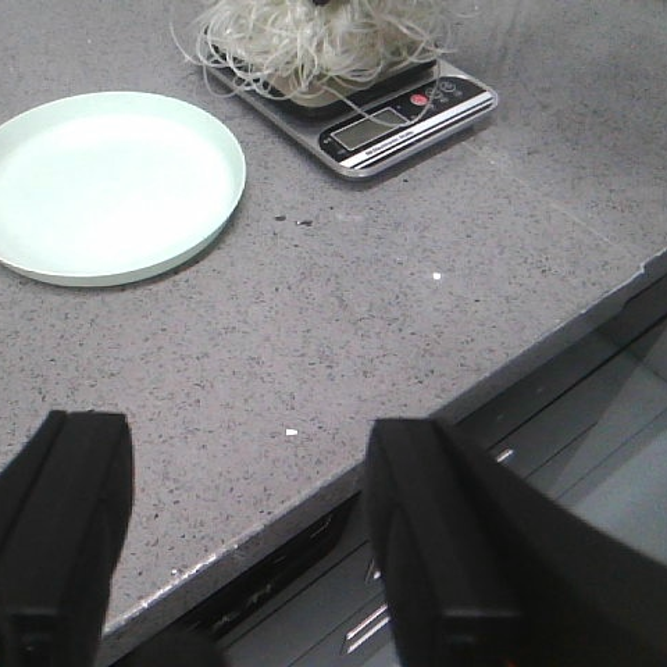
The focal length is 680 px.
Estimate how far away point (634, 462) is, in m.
1.251
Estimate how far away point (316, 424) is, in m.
0.342
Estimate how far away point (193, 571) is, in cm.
29.7
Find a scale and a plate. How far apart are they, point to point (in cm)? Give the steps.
Scale: at (430, 100), depth: about 48.7 cm
Plate: at (96, 188), depth: about 45.5 cm
Offset across the image: about 24.0 cm
Depth offset = 48.7 - 45.5 = 3.2 cm
Total distance = sqrt(offset across the image^2 + depth offset^2) = sqrt(24.0^2 + 3.2^2) = 24.2 cm
